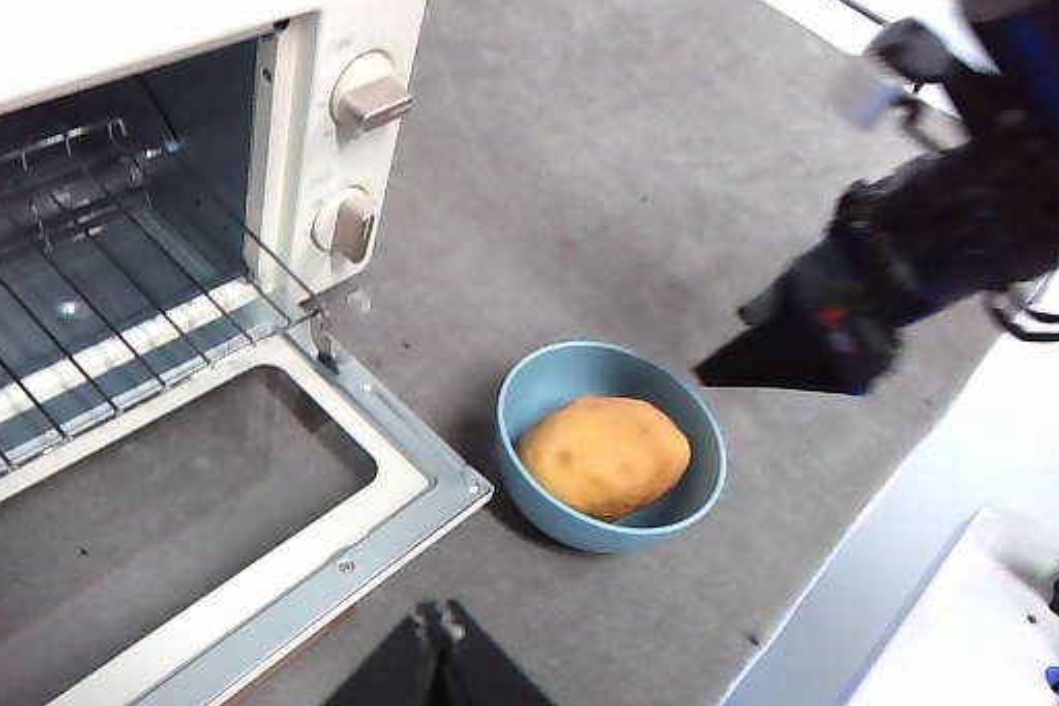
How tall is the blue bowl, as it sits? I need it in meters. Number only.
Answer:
0.055
